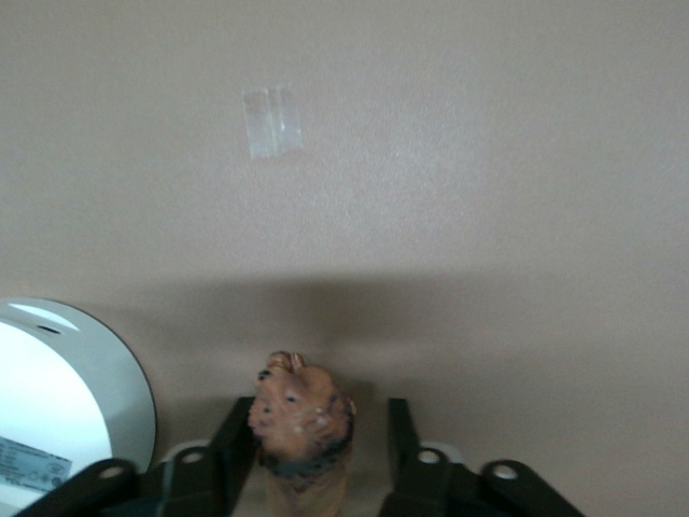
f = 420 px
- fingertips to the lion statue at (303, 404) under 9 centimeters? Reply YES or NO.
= YES
